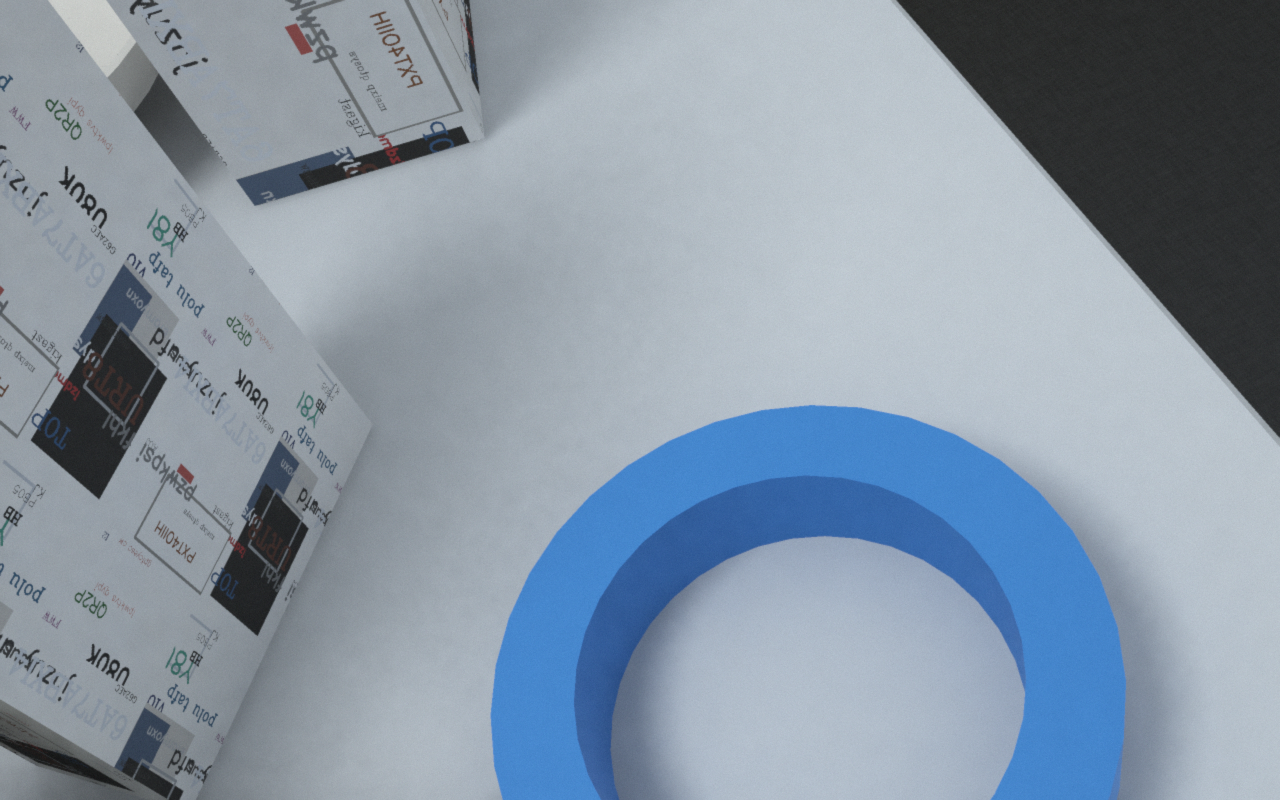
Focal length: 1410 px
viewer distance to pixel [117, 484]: 24.6 cm.
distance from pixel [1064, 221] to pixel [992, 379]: 4.3 cm.
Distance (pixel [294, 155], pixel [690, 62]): 10.3 cm.
